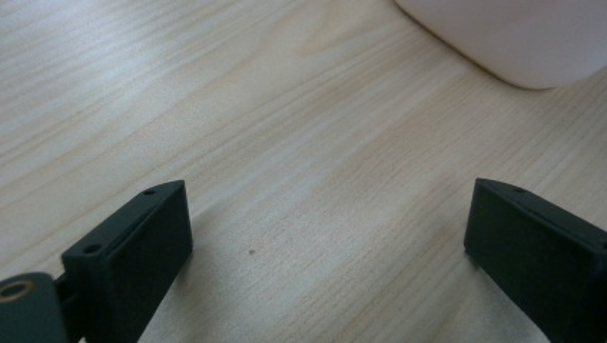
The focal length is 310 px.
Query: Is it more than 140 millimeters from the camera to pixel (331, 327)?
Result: no
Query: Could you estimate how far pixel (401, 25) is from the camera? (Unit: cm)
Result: ~15.2 centimeters
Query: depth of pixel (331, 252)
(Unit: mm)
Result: ~98 millimeters
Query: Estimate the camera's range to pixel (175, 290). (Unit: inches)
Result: ~3.6 inches
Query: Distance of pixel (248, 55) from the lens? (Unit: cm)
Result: ~14.0 centimeters
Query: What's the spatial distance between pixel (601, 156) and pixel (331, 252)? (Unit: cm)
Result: ~11.0 centimeters
